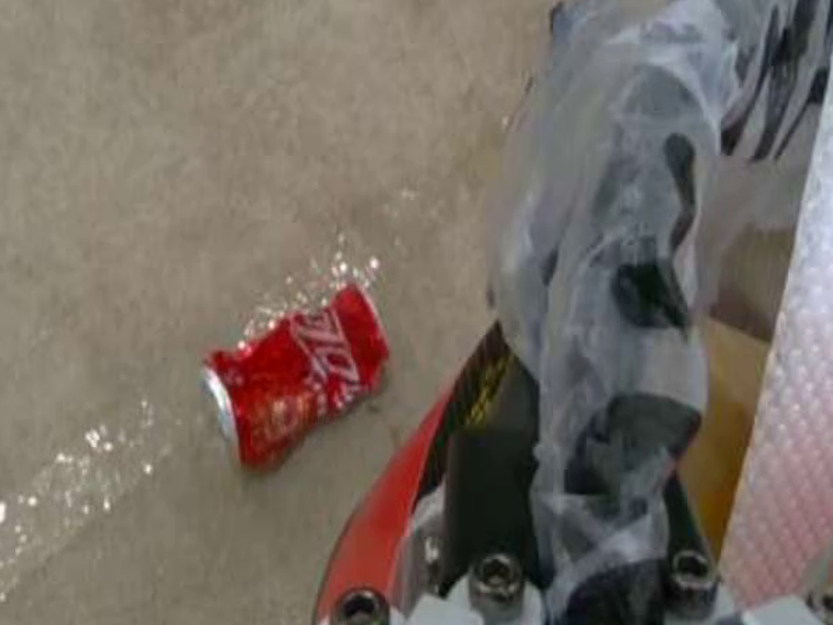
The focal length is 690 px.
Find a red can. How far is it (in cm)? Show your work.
Pixel: (293, 373)
Edge pixels: (222, 420), (384, 334)
Size in pixels = √((384 - 222)² + (420 - 334)²) = 183 px
Physical size ≈ 11.8 cm
Depth = focal length × physical size / size in pixels = 690 × 11.8 / 183 = 44.5 cm
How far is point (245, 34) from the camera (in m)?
0.61
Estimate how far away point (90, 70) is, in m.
0.55
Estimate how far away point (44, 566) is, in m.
0.41
